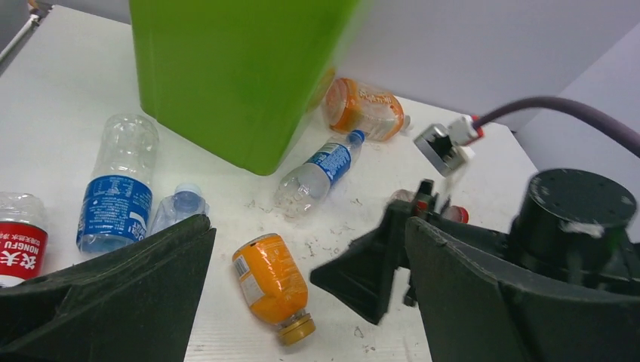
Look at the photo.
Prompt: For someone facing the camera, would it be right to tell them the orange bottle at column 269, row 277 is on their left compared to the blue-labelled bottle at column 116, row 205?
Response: yes

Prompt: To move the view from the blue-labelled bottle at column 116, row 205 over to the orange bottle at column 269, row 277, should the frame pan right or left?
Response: right

